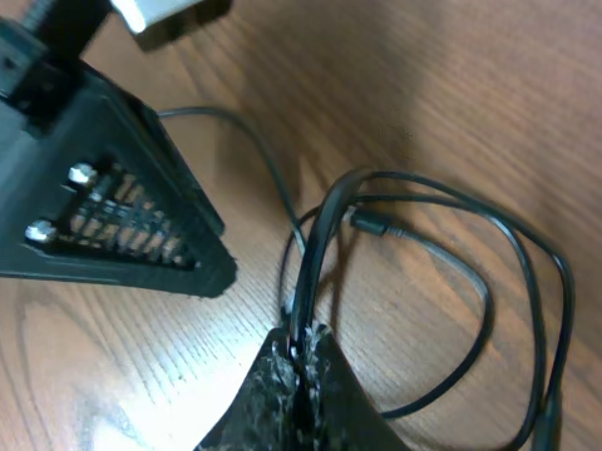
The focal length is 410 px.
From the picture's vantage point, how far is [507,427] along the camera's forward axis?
0.673 feet

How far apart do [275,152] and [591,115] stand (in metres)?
0.187

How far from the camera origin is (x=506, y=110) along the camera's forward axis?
0.240 meters

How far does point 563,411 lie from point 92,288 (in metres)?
0.307

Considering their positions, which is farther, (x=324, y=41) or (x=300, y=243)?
(x=324, y=41)

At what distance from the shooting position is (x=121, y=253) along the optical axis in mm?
136

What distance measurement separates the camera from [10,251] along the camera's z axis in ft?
0.376

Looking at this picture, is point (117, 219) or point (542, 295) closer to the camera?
point (117, 219)

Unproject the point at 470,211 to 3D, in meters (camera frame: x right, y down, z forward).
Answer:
(0.097, -0.008, 0.234)

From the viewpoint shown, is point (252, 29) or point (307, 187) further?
point (252, 29)

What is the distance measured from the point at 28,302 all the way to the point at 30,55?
0.904 feet

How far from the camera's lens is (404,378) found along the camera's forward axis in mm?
224

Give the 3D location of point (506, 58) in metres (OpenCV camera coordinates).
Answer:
(0.124, -0.102, 0.248)

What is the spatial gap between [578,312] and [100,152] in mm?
228

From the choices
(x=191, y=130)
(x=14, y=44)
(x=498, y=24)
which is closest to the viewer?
(x=14, y=44)

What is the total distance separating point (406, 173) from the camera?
249 millimetres

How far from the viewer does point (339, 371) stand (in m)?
0.074

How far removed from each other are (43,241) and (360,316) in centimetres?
17.1

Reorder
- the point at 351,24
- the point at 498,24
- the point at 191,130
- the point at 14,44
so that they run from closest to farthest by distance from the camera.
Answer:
the point at 14,44
the point at 498,24
the point at 351,24
the point at 191,130

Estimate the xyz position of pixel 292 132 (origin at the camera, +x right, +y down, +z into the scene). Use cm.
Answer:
(-0.6, -6.4, 28.0)

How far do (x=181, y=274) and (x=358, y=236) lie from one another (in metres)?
0.132

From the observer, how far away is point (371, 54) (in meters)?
0.276

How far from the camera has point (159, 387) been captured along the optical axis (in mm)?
267
